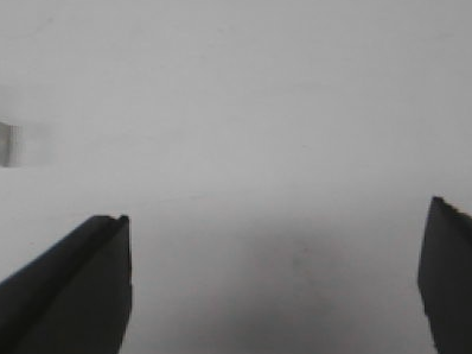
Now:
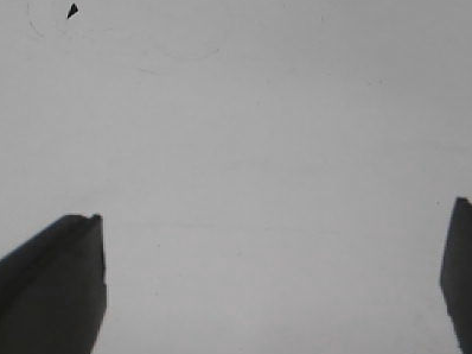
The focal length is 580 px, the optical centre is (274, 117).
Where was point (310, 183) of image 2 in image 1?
[174, 148]
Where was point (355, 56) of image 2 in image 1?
[202, 3]
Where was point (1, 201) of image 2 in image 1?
out of view
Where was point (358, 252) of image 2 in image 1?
[230, 207]
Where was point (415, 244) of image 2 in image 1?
[283, 188]
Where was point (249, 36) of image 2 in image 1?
out of view
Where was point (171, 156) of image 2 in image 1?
[25, 147]
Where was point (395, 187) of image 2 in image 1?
[259, 136]
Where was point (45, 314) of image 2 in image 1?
on the gripper
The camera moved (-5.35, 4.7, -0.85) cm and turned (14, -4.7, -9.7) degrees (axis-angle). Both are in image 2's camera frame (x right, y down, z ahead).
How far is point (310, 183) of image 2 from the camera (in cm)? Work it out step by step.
In image 1: (174, 148)
Lens distortion: small
With the camera's turn undone = (174, 148) rotated by (-14, 4.7, 9.7) degrees = (203, 279)
Shift in x = 203 − 310 = -107 px
Pixels from centre = 203 − 274 = -71 px
Depth = (focal length × move right − pixels from centre × move ahead) / shift = (580 × (-5.35) − (-71) × (-0.85)) / (-107) = (-3103 − 60.35) / (-107) = -3163.35 / (-107) = 29.6 cm
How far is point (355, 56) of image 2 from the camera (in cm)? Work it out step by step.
In image 1: (202, 3)
Lens distortion: small
With the camera's turn undone = (202, 3) rotated by (-14, 4.7, 9.7) degrees = (259, 140)
Shift in x = 259 − 355 = -96 px
Pixels from centre = 259 − 274 = -15 px
Depth = (focal length × move right − pixels from centre × move ahead) / shift = (580 × (-5.35) − (-15) × (-0.85)) / (-96) = (-3103 − 12.75) / (-96) = -3115.75 / (-96) = 32.5 cm
